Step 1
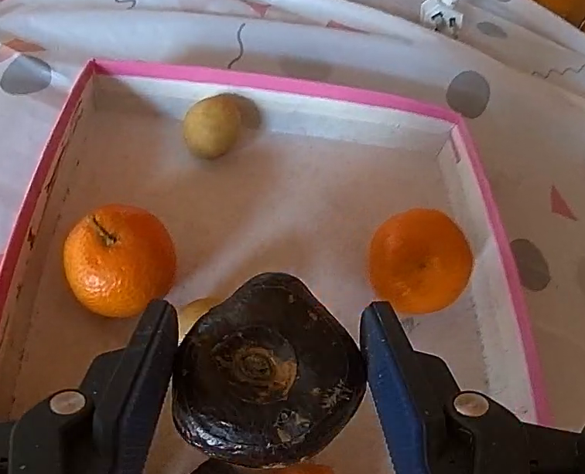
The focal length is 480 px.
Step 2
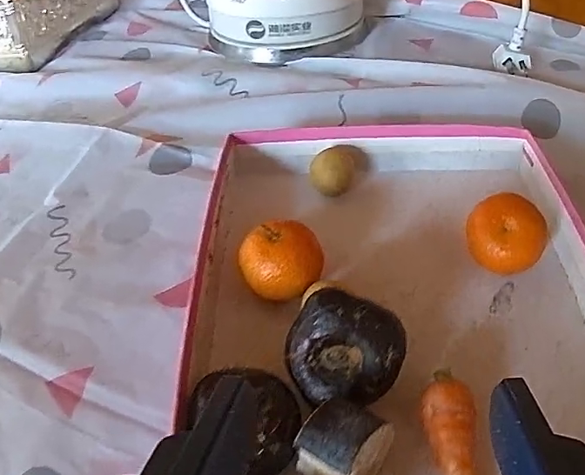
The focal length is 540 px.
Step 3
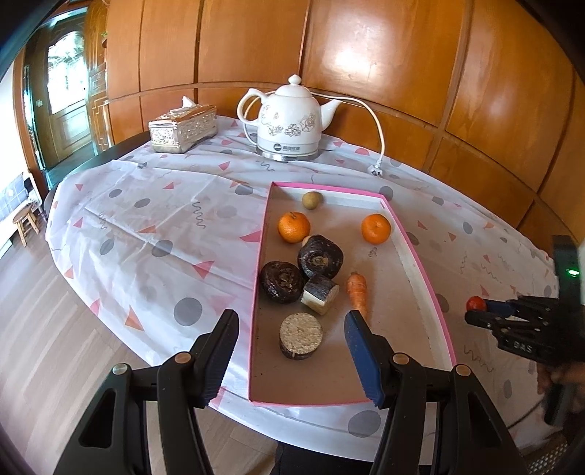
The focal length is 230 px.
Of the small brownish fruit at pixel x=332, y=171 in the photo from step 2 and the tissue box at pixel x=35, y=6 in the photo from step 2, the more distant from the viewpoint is the tissue box.
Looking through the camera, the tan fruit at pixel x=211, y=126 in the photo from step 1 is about 201 mm away.
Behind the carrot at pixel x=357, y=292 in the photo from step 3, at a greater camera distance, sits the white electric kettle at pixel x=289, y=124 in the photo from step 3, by 191 mm.
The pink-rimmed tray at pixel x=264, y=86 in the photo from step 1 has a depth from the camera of 216 mm.
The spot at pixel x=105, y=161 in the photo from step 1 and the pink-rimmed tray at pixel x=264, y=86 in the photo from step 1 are 81 mm apart.
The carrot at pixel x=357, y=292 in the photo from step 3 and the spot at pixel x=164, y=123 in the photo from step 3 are 563 mm apart.
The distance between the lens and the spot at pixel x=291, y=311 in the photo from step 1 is 113 mm.
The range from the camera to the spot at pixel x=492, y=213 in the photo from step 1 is 199 mm.
